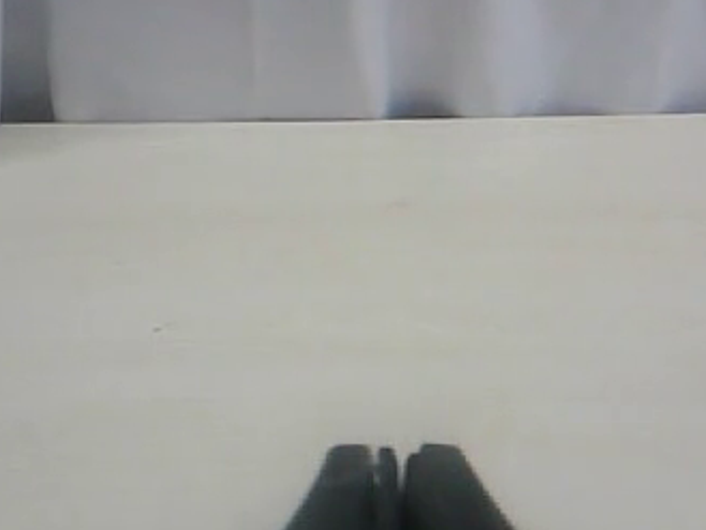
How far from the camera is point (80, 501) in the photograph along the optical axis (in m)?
0.407

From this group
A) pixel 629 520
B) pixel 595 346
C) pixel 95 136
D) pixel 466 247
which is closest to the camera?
pixel 629 520

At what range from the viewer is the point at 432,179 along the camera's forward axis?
2.063 feet

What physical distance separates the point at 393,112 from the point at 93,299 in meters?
0.263

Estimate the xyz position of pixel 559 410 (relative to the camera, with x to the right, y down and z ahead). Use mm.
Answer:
(87, 62, 443)

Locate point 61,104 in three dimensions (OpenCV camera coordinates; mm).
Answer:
(-187, -103, 697)

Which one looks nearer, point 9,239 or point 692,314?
point 692,314

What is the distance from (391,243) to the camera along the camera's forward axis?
1.852 feet

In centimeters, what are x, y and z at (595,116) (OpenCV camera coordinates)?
(16.2, -9.9, 70.0)

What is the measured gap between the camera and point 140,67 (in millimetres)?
684

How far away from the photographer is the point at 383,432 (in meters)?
0.435

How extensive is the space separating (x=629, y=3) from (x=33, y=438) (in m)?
0.450

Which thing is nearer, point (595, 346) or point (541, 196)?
point (595, 346)

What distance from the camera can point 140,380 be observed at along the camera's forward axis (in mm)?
469

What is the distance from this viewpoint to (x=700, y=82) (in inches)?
27.41

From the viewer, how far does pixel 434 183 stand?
623mm

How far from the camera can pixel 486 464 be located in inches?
16.39

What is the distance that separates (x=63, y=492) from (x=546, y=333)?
22.3cm

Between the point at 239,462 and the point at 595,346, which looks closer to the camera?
the point at 239,462

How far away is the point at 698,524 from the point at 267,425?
17.5 cm

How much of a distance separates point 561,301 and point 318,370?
12.8cm

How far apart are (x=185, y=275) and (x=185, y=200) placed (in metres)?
0.082

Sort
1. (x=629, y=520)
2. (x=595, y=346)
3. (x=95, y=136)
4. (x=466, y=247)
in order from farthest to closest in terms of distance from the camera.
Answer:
(x=95, y=136) → (x=466, y=247) → (x=595, y=346) → (x=629, y=520)
